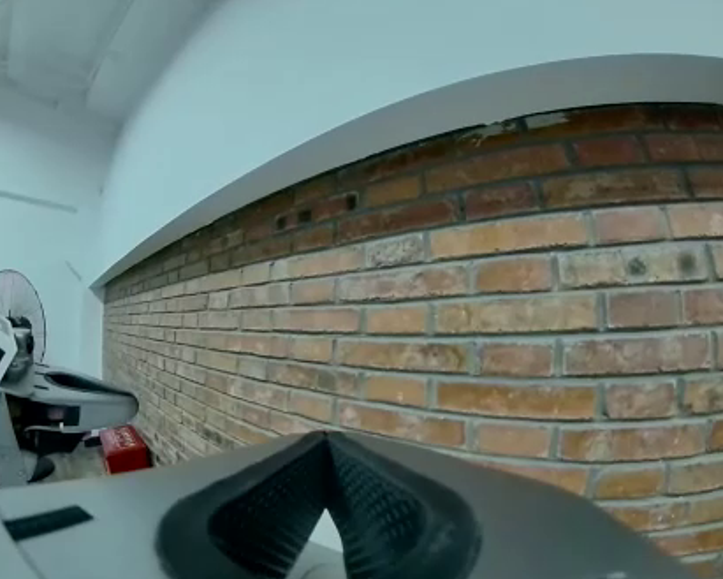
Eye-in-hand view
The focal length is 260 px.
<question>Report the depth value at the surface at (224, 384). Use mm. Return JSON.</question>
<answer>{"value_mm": 635}</answer>
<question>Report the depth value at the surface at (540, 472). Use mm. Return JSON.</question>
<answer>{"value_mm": 291}</answer>
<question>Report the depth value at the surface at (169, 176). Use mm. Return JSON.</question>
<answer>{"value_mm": 688}</answer>
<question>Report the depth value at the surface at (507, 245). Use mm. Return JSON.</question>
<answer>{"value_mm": 360}</answer>
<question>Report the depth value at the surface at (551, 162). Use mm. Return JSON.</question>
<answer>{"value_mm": 334}</answer>
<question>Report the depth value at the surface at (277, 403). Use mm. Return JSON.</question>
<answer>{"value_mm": 534}</answer>
